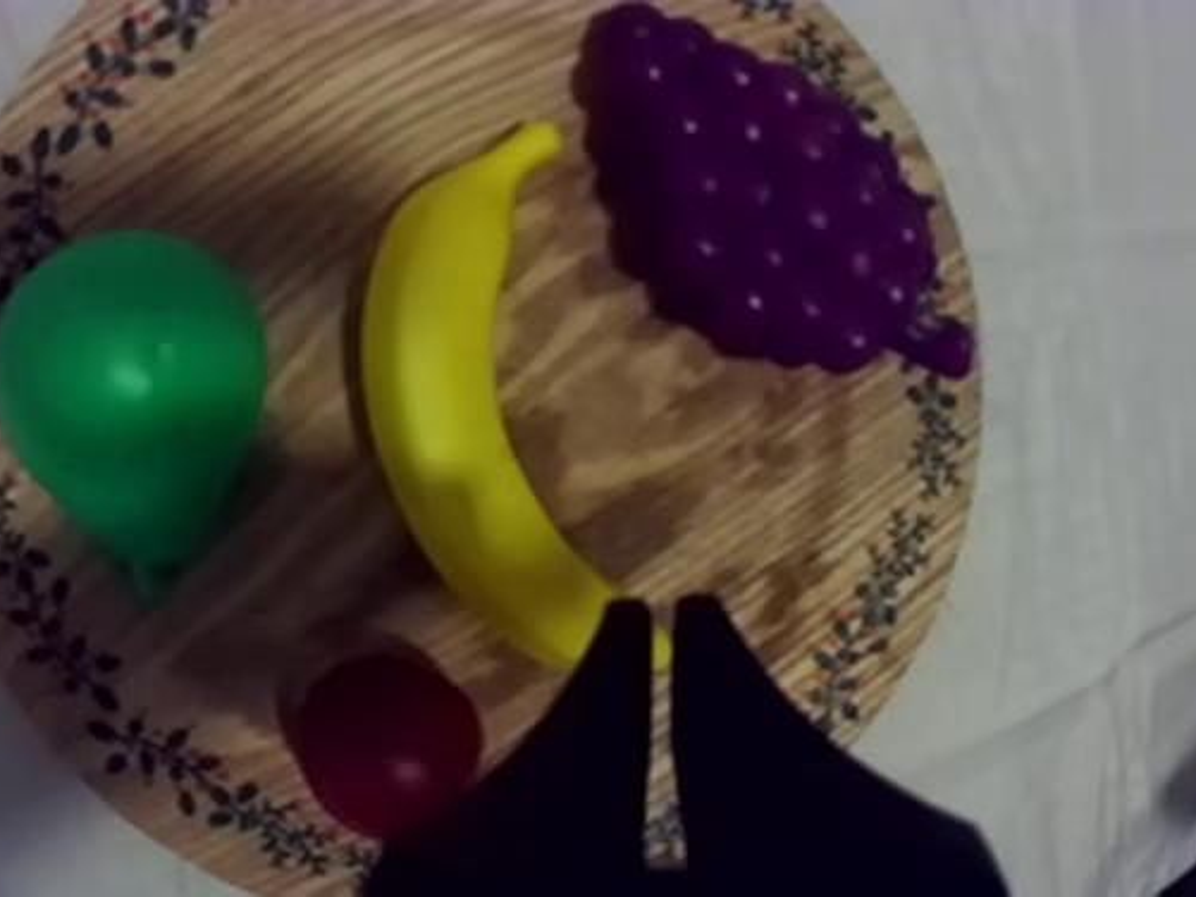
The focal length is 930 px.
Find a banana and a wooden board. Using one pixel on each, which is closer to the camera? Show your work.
Banana: pixel (447, 411), depth ≈ 22.8 cm
Wooden board: pixel (686, 485), depth ≈ 28.5 cm
Depths: 22.8 < 28.5
Answer: banana
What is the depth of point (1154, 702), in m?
0.373
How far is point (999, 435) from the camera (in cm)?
32.8
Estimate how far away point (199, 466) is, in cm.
19.7
